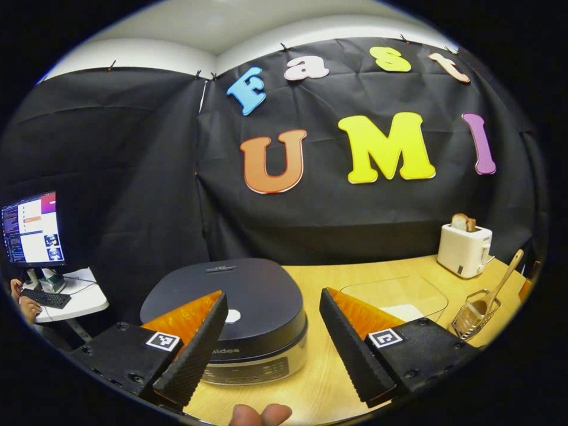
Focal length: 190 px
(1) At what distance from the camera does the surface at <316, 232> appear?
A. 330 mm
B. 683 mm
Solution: B
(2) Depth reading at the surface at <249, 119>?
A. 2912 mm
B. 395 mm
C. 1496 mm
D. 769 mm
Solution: D
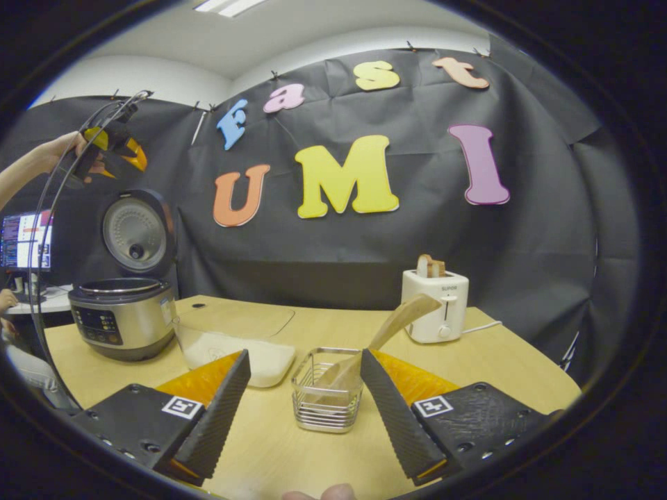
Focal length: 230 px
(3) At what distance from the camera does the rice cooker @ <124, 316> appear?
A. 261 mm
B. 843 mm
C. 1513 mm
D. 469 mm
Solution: A
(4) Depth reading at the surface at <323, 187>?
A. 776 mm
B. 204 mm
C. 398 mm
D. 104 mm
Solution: A
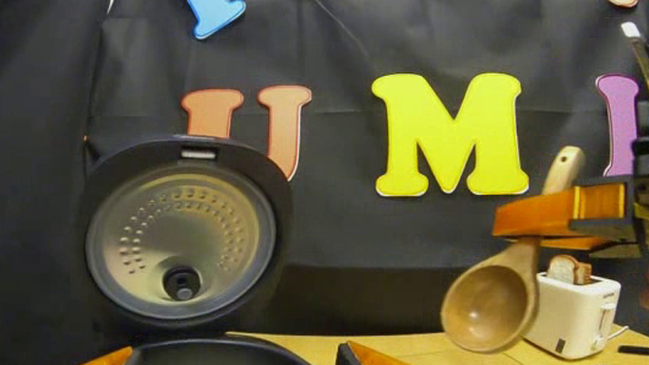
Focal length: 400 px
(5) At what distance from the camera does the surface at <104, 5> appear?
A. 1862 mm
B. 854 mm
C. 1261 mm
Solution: B
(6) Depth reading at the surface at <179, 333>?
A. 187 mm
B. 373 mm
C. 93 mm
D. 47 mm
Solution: B
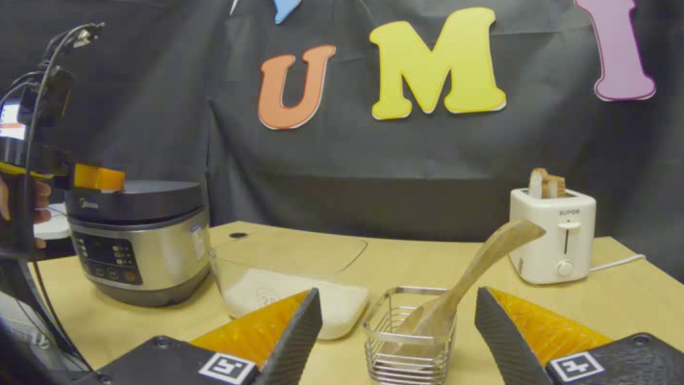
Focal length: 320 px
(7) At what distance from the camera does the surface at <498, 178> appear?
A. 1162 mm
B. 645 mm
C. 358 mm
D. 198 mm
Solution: B
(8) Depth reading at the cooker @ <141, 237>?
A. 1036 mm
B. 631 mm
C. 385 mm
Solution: C
